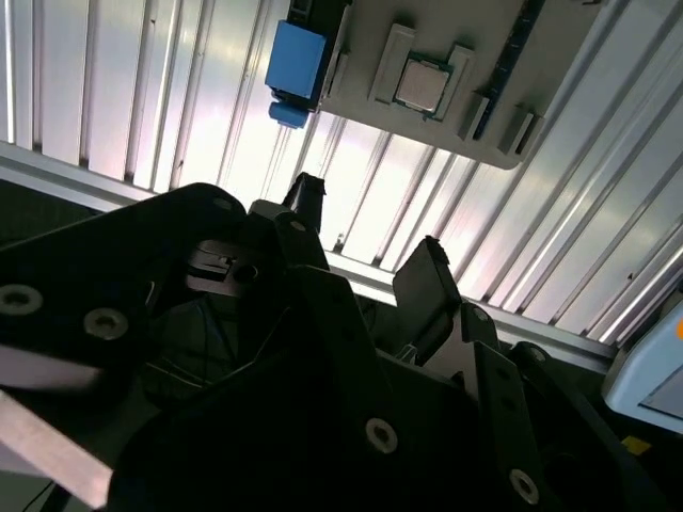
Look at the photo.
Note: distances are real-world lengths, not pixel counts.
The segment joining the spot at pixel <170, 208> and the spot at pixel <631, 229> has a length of 42.4 centimetres.
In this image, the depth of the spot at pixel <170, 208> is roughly 9.5 centimetres.
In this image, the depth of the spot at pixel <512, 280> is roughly 41.6 centimetres.
